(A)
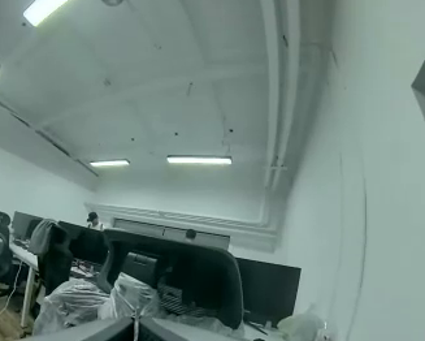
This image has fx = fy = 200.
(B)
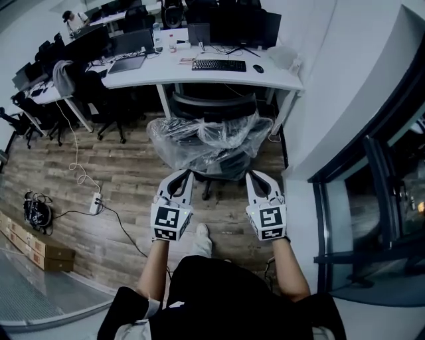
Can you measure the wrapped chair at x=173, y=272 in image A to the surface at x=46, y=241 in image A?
That's roughly 1.361 meters.

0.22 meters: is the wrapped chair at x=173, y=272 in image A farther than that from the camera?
Yes

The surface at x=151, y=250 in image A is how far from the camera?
0.313 meters from the camera.

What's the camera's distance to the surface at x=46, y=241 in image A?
It's 1.011 meters away.

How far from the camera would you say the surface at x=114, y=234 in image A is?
Roughly 0.341 meters from the viewpoint.

